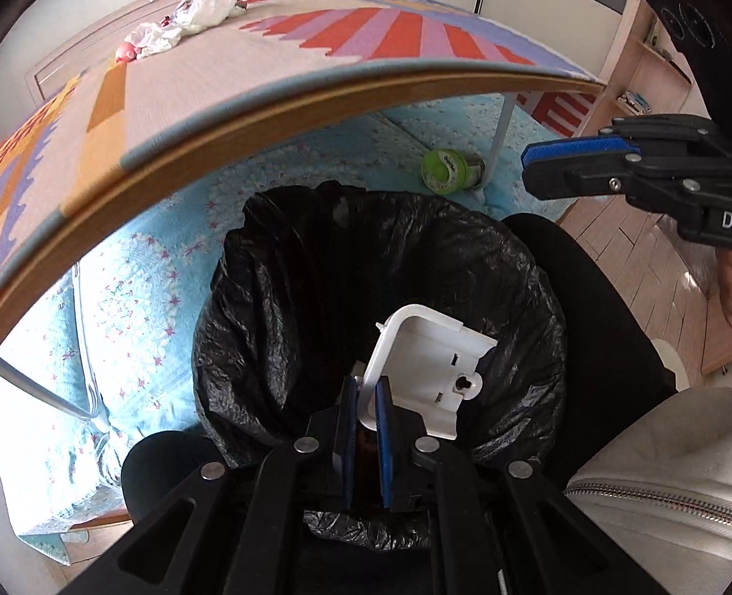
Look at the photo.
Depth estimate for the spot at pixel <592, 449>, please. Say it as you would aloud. One hundred fifty-seven millimetres.
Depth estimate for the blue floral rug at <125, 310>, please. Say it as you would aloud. Three hundred nine millimetres.
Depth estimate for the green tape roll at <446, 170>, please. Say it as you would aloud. Four hundred three millimetres.
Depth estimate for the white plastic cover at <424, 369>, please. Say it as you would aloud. One hundred forty millimetres.
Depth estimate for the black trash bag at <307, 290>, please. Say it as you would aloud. One hundred seventy-one millimetres.
